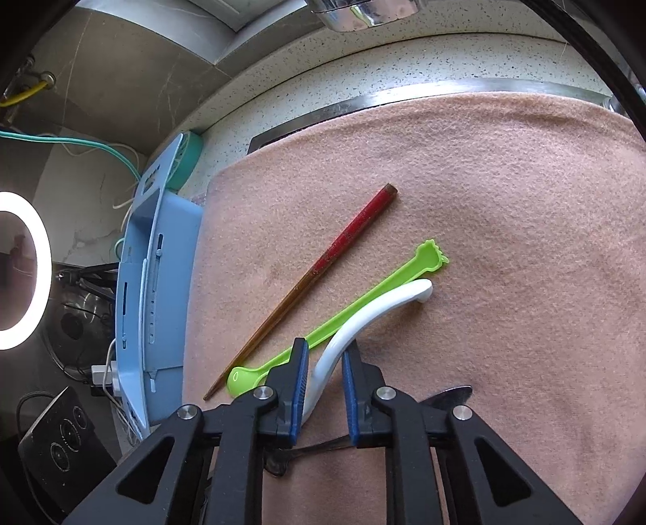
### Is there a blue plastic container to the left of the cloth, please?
Yes, there is a blue plastic container to the left of the cloth.

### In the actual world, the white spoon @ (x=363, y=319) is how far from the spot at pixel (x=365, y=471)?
roughly 8.9 cm

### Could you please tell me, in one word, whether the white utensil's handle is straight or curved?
Curved

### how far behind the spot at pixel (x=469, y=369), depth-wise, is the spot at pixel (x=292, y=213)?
About 6.6 cm.

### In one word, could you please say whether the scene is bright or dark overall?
Bright

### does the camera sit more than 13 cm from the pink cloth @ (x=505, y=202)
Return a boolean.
false

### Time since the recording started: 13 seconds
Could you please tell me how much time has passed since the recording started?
13 seconds

